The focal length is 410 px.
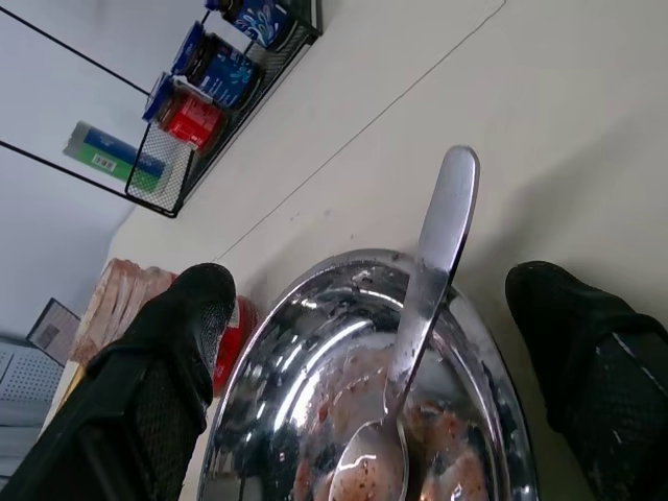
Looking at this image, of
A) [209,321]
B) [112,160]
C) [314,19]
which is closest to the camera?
[209,321]

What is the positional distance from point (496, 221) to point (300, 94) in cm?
24.7

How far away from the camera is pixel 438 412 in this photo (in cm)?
11.5

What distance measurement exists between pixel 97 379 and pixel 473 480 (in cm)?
8.8

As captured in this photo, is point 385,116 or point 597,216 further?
point 385,116

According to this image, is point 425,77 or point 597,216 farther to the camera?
point 425,77

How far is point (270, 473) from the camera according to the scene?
0.551 feet

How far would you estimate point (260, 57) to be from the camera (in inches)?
18.67

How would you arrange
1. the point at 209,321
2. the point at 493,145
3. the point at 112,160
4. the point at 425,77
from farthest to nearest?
1. the point at 112,160
2. the point at 425,77
3. the point at 493,145
4. the point at 209,321

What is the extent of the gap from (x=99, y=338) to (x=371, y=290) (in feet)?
0.454

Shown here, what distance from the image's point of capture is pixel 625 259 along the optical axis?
97mm

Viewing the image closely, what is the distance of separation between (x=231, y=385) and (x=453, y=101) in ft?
0.525

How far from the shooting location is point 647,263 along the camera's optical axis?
0.306ft

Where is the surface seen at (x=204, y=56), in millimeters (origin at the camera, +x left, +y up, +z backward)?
(125, 193, -405)

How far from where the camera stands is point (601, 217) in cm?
10.5

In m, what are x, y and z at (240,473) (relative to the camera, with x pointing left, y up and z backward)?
(0.038, -0.094, -0.172)

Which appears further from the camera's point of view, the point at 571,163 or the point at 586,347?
the point at 571,163

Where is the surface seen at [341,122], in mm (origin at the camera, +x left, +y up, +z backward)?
(-7, 80, -256)

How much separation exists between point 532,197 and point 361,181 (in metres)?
0.101

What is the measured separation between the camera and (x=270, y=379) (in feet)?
0.603

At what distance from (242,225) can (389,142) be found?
0.523ft

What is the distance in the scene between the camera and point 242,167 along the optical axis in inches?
14.90

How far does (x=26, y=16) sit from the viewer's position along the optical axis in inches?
21.57
